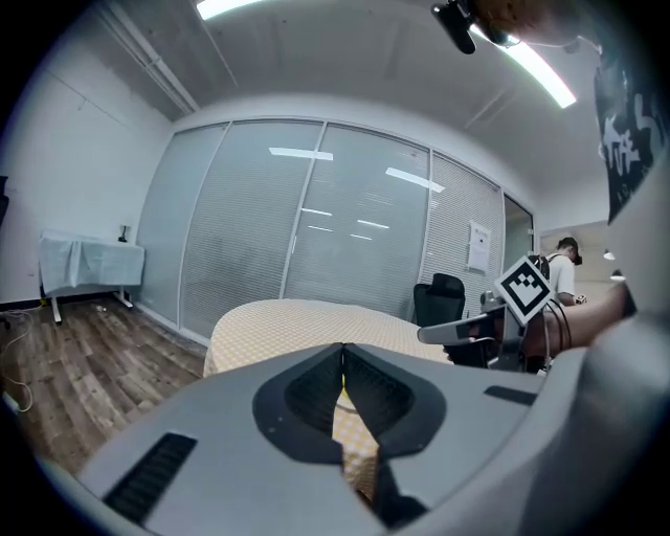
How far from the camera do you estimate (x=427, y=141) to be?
1280 mm

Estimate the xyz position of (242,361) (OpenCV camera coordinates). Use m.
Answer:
(-0.217, 0.214, 0.296)

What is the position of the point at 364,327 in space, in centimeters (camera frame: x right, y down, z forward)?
(12.8, 28.4, 72.1)

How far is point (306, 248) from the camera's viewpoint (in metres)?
1.23

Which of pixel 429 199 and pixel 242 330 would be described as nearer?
pixel 242 330

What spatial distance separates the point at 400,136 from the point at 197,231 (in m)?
2.17

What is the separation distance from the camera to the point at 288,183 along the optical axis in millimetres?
1222

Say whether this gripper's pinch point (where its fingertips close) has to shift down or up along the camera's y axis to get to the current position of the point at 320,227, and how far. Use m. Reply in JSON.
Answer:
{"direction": "up", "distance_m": 0.374}

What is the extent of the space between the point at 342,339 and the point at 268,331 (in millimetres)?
260

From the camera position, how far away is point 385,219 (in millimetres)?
1257

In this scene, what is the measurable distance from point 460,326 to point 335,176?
1.39 meters

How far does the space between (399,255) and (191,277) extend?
1.90 meters

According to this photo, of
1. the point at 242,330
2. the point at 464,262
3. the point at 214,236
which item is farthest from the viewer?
the point at 464,262

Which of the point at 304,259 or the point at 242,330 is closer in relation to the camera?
the point at 242,330

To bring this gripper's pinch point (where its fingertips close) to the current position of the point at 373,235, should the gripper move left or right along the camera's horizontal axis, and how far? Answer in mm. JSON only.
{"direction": "right", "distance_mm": 278}

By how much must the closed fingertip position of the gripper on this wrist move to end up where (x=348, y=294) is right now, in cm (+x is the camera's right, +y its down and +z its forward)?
(7.2, 16.1, 113.0)

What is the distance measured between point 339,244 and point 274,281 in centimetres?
59.5

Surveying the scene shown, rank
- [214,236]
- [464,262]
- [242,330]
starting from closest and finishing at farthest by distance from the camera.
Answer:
[242,330], [214,236], [464,262]

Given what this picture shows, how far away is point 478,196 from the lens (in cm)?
130.1

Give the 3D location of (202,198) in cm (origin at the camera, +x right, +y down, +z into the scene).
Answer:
(-131.1, -67.3, 118.1)

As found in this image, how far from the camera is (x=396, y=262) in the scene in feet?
4.12

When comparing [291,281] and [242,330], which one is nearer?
[242,330]

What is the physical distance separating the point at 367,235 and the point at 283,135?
1.28m

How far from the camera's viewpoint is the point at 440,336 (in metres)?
0.17

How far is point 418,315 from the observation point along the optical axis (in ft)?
3.60

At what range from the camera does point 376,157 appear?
4.136 ft

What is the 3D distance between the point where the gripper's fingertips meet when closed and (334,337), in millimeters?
483
